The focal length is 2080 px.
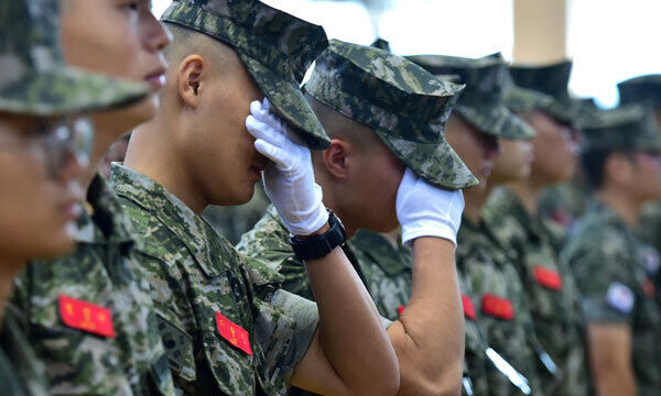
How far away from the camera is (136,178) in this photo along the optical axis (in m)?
4.54

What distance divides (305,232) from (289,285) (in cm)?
70

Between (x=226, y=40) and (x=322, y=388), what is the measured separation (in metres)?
0.86

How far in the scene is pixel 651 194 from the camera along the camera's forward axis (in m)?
13.0

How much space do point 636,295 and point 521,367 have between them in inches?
148

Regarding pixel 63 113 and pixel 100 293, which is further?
pixel 100 293

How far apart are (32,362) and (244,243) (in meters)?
2.57

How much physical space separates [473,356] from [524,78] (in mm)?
5068

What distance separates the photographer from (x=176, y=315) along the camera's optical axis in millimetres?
4254

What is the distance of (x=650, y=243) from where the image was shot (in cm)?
1434

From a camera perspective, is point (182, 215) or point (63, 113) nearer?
point (63, 113)

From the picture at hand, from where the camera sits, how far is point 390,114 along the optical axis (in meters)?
5.94

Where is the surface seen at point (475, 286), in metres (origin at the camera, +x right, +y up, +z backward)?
(0.59, -0.36, -8.46)

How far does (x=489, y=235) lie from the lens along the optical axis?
911 centimetres

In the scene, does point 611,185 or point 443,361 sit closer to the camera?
point 443,361

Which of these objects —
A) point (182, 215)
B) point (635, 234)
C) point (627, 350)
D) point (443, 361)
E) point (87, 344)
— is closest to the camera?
point (87, 344)

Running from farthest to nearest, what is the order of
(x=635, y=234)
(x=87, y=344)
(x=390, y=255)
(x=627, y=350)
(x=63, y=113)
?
1. (x=635, y=234)
2. (x=627, y=350)
3. (x=390, y=255)
4. (x=87, y=344)
5. (x=63, y=113)

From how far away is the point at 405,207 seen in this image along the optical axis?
5.89 m

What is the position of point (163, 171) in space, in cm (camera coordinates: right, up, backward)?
(-37, 6, -465)

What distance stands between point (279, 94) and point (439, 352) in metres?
1.08

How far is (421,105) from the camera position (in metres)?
5.88

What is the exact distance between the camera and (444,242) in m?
5.88

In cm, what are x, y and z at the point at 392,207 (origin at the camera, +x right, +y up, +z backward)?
(18, -3, -597)
